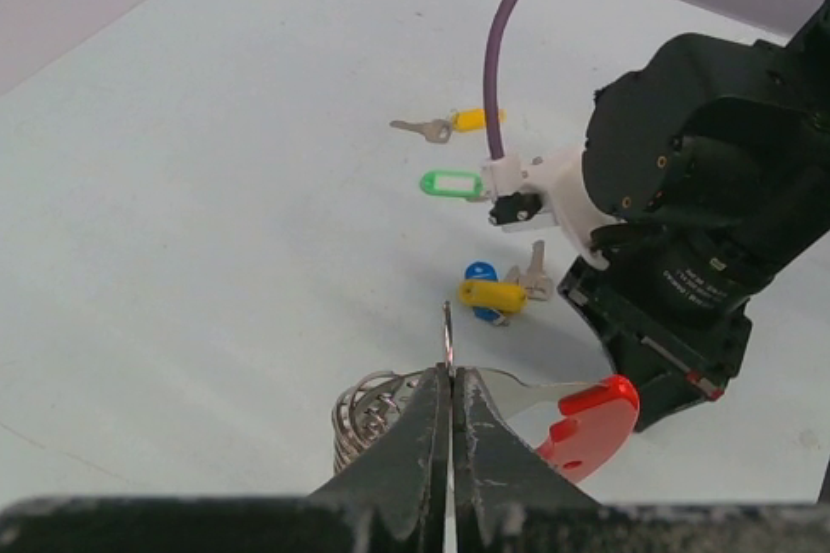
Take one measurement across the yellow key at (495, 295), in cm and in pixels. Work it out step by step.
Actual size ≈ 4.6 cm
Opposite edges: (460, 289), (526, 301)
Size in the image = √((526 − 460)² + (301 − 289)²) = 67 px
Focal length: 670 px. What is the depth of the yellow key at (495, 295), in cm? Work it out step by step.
Distance = focal length × actual size ÷ size in the image = 670 × 4.6 ÷ 67 = 46.0 cm
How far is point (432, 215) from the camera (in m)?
0.506
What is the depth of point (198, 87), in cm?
57.4
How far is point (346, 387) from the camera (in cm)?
42.6
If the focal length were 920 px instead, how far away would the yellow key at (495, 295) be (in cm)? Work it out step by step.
Distance = focal length × actual size ÷ size in the image = 920 × 4.6 ÷ 67 = 63.2 cm
